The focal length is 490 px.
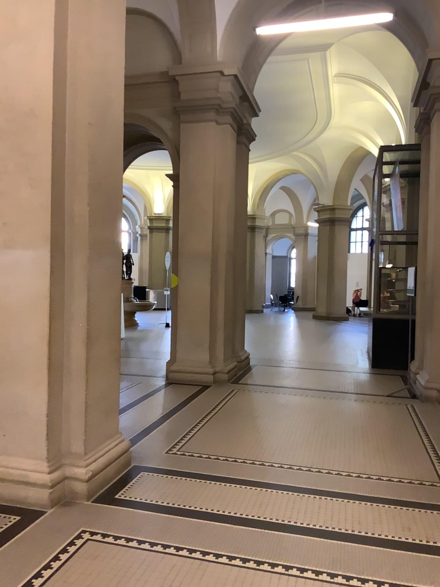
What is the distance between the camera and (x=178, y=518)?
3174 millimetres

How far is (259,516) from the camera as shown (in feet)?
10.6

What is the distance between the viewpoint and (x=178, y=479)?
12.4 ft

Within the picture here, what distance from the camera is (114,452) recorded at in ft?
12.7

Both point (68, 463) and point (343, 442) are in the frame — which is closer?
point (68, 463)

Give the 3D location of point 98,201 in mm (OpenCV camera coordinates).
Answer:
(-888, -628, 3588)

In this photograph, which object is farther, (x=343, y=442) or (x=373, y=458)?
(x=343, y=442)

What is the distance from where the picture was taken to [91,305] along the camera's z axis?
11.7 ft

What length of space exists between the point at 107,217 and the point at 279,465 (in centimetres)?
246

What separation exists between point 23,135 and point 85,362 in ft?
5.43

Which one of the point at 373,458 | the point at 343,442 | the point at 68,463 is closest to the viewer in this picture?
the point at 68,463

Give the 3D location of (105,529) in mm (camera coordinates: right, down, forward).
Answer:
(-702, 1497, 3008)

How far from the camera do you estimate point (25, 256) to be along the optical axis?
3.43 metres

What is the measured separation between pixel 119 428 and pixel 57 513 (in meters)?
1.58

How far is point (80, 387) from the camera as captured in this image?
3484 mm

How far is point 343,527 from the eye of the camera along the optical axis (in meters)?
3.11

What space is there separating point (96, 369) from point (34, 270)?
85cm

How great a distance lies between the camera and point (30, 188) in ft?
11.2

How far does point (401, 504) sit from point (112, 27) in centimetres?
415

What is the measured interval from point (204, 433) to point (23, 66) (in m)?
3.51

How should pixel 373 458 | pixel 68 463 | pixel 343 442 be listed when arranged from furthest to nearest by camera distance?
pixel 343 442, pixel 373 458, pixel 68 463

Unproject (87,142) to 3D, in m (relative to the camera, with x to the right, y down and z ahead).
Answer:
(-0.95, -1.05, 3.52)
